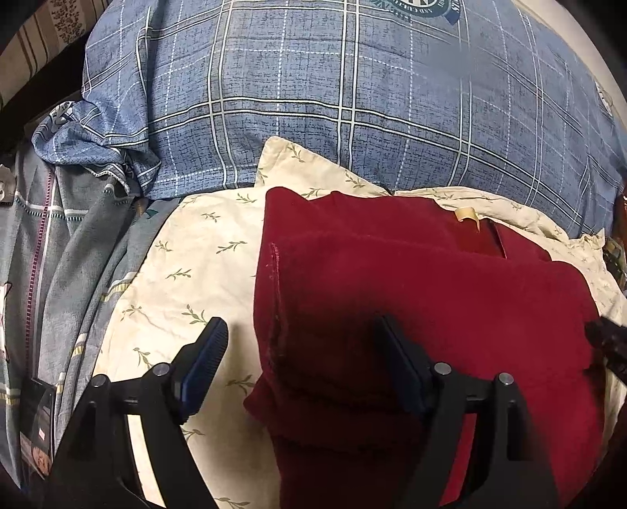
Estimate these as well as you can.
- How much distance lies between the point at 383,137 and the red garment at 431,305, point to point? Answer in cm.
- 20.2 centimetres
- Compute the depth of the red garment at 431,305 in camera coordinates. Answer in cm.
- 11.1 centimetres
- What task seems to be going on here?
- It looks like clothes or other fabric items are being handled, perhaps sorted or folded.
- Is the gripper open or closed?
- The gripper is open.
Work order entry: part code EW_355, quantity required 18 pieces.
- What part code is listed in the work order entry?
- The part code listed is EW_355.
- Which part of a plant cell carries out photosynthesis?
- The chloroplast
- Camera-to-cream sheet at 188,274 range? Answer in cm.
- 16.9 centimetres
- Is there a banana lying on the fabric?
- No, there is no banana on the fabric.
